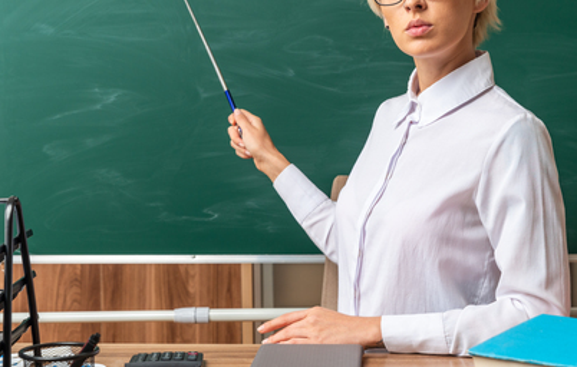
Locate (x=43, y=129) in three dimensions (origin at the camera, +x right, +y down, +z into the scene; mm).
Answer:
(-708, -157, 2118)

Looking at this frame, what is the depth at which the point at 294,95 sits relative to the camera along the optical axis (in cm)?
209

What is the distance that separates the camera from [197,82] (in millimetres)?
2085

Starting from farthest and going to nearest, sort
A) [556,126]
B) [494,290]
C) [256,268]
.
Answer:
[256,268] → [556,126] → [494,290]

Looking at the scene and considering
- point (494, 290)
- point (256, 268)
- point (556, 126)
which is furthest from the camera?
point (256, 268)

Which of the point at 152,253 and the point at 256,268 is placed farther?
the point at 256,268

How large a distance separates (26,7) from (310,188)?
40.5 inches

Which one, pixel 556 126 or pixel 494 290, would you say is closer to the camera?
pixel 494 290

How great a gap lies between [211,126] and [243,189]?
0.67 ft

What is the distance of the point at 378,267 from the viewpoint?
54.9 inches

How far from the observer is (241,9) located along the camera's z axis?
2061 mm

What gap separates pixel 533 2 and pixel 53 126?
1420 mm

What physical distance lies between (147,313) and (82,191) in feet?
1.34

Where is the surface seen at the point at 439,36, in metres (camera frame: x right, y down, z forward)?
(0.29, -0.28, 1.35)

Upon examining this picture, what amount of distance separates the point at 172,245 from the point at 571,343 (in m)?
1.52

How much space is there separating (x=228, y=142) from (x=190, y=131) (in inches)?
4.6

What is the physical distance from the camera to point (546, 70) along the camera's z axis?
2.02m

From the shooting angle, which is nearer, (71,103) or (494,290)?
(494,290)

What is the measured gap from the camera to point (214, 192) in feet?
6.95

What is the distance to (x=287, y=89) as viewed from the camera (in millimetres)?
2084

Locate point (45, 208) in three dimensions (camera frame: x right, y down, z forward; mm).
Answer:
(-707, 72, 2139)

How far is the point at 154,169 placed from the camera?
212 cm

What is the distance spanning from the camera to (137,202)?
213 centimetres
